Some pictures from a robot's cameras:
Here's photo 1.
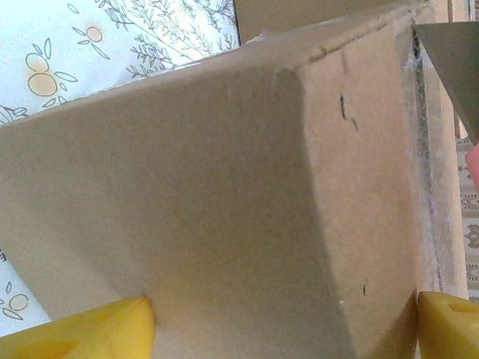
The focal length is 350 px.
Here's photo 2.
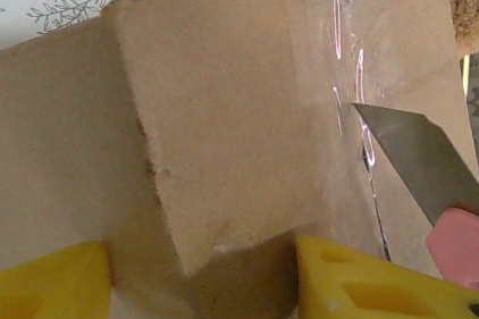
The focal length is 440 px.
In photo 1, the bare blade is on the right.
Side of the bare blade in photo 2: right.
